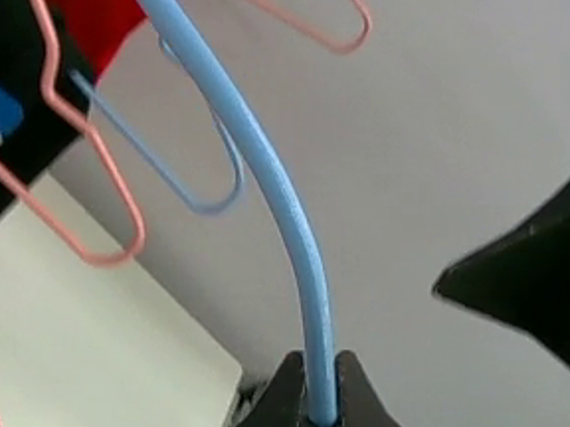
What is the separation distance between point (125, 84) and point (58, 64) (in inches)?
13.49

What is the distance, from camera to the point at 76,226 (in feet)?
2.388

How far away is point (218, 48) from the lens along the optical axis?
0.659 m

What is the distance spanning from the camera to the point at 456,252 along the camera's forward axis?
2.324 feet

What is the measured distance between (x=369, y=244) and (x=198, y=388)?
0.708 ft

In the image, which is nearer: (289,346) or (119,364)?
(119,364)

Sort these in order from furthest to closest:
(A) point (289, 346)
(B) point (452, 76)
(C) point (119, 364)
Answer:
(A) point (289, 346) → (C) point (119, 364) → (B) point (452, 76)

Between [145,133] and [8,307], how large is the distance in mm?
198

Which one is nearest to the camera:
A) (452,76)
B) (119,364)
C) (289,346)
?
(452,76)

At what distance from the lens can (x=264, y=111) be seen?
677 millimetres

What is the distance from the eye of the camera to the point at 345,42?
63.1cm

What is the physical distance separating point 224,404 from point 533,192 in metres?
0.358

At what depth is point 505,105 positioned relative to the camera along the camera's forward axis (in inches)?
24.77

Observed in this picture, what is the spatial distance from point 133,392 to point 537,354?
394 millimetres

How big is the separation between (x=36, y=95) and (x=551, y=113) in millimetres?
424

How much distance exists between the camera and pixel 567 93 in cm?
61.4

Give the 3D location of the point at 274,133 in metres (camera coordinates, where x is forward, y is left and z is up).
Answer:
(0.687, 0.009, 0.069)

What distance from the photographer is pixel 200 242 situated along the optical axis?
30.14 inches

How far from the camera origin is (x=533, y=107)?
2.051 feet

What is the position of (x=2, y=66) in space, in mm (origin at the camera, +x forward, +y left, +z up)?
(349, 124, 64)

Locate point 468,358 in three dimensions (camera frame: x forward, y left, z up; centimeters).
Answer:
(77.6, -18.7, -14.9)
